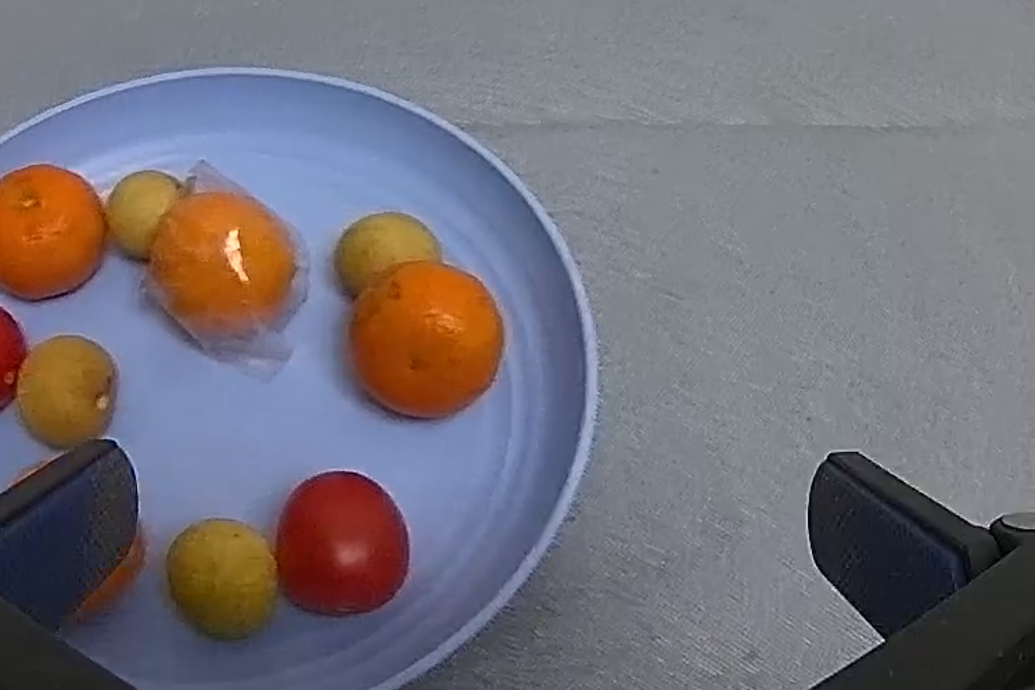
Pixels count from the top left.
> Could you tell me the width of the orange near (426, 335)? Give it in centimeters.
Approximately 3.7 cm.
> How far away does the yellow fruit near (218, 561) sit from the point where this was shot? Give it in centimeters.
Approximately 21.1 cm.
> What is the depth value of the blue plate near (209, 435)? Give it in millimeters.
Approximately 254 mm.
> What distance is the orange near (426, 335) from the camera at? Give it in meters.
Approximately 0.241 m.
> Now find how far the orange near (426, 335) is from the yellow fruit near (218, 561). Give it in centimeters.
Approximately 7.1 cm.
